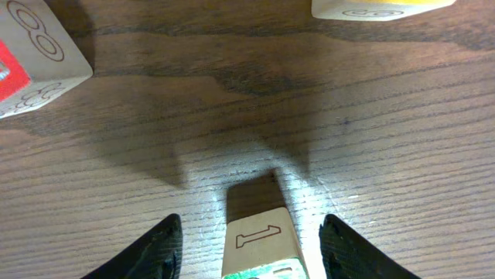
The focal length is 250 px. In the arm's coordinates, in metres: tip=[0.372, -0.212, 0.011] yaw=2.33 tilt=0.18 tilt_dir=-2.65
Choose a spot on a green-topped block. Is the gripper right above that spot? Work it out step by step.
Green-topped block: pixel (261, 237)
Where the gripper would land: (245, 202)
Offset right in the picture ≈ 0.007 m
Offset up in the picture ≈ -0.006 m
Picture right, in the arm's axes = (cos(yaw), sin(yaw)) = (cos(2.33), sin(2.33)) = (-0.688, 0.725)
Picture up, in the arm's axes = (-sin(yaw), cos(yaw)) = (-0.725, -0.688)
Move = offset right * picture right + offset up * picture up = 0.007 * (-0.688, 0.725) + (-0.006) * (-0.725, -0.688) = (0.000, 0.009) m
Target = tip + move = (0.372, -0.212) + (0.000, 0.009) = (0.372, -0.203) m
Length of the move = sqrt(0.000^2 + 0.009^2) = 0.009 m
Lined up (within 0.02 m)? 0.009 < 0.02, so yes
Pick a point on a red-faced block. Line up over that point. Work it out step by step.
Red-faced block: pixel (35, 46)
Where the gripper would land: (245, 202)
Offset right in the picture ≈ -0.061 m
Offset up in the picture ≈ 0.063 m
Picture right, in the arm's axes = (cos(yaw), sin(yaw)) = (cos(2.33), sin(2.33)) = (-0.688, 0.725)
Picture up, in the arm's axes = (-sin(yaw), cos(yaw)) = (-0.725, -0.688)
Move = offset right * picture right + offset up * picture up = -0.061 * (-0.688, 0.725) + 0.063 * (-0.725, -0.688) = (-0.004, -0.088) m
Target = tip + move = (0.372, -0.212) + (-0.004, -0.088) = (0.368, -0.300) m
Length of the move = sqrt((-0.004)^2 + (-0.088)^2) = 0.088 m
Lined up before moving (within 0.02 m)? 0.088 >= 0.02, so no
